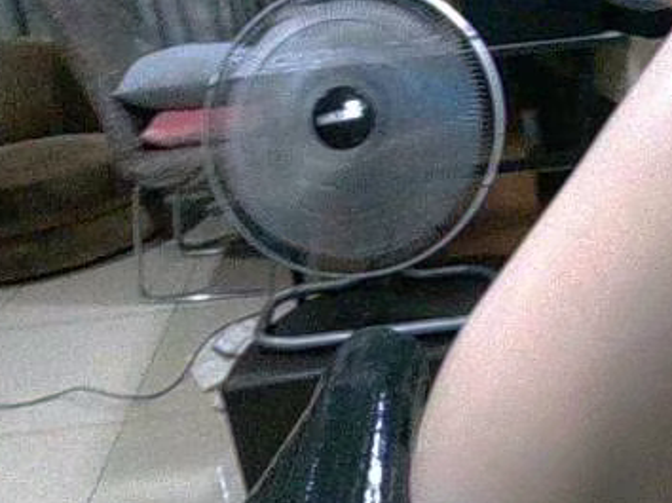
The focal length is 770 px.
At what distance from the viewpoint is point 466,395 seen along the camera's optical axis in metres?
0.061

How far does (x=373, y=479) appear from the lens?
6.0 cm

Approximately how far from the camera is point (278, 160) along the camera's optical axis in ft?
3.565

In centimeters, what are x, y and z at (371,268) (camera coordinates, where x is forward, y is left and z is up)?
(108.7, -5.1, -2.5)

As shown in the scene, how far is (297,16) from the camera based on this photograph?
1.105 m

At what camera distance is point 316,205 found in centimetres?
108.1

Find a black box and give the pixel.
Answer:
[272,410]

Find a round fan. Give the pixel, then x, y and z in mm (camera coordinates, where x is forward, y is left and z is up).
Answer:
[355, 130], at (1054, -29, 163)

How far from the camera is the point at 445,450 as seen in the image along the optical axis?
0.201 ft

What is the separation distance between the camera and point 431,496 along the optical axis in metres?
0.061

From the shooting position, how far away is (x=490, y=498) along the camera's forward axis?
0.058 meters
